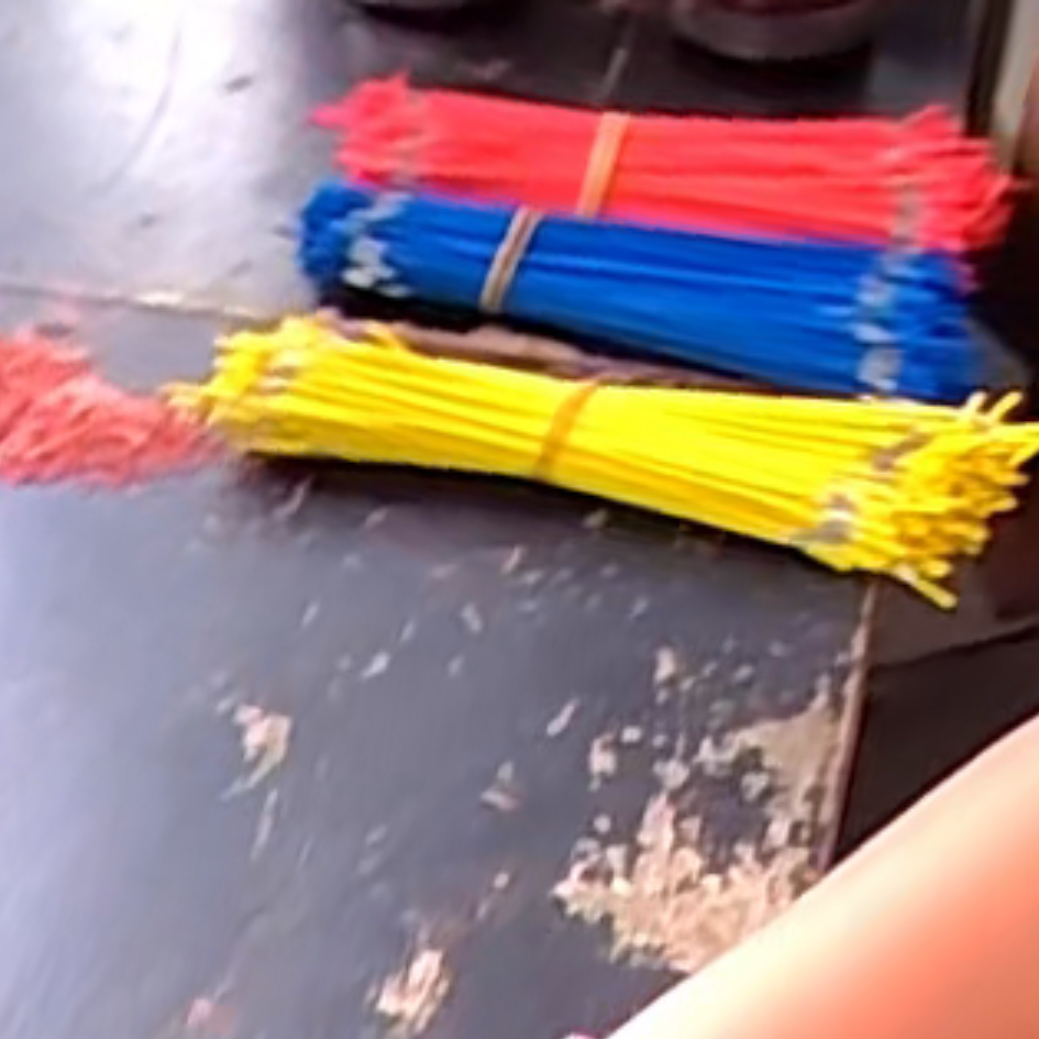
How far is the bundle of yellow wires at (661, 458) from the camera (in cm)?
63.4
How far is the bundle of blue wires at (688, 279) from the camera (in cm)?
69.6
